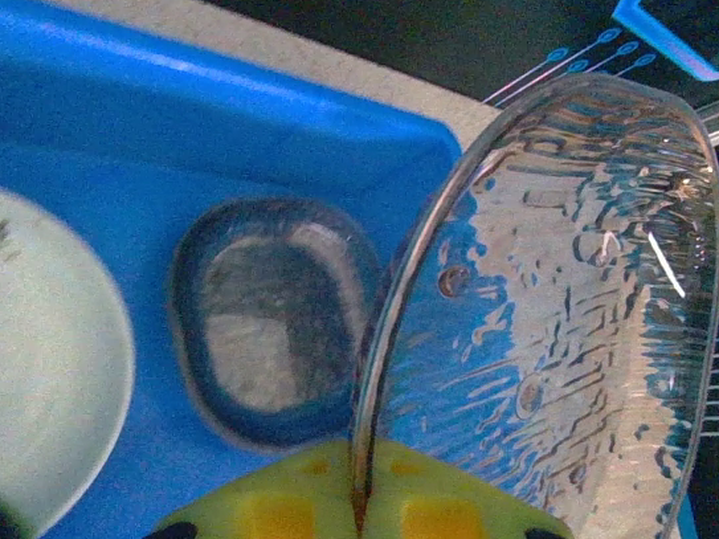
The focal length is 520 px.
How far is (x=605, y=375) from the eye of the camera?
0.592 feet

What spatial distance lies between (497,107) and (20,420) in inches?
19.75

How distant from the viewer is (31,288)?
0.21 metres

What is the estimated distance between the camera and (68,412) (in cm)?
21.0

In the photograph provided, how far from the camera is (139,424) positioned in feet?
0.82

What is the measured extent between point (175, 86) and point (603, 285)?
0.18m

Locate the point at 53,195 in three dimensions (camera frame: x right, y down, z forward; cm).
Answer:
(-15.0, -3.6, 25.0)

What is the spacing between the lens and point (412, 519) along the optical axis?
69mm

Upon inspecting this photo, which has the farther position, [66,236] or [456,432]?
[66,236]

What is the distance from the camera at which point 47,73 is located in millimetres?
198

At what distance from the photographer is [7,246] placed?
0.21m

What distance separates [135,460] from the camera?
0.25 metres

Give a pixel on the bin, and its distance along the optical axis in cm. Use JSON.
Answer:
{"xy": [260, 110], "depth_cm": 24.8}

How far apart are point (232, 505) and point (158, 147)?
0.24m

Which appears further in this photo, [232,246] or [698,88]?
[698,88]

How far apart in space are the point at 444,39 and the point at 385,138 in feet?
0.58

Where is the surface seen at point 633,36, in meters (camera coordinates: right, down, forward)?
(0.243, -0.207, 0.461)

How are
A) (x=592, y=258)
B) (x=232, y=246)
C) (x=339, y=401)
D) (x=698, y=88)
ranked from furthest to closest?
(x=698, y=88) > (x=339, y=401) > (x=232, y=246) > (x=592, y=258)
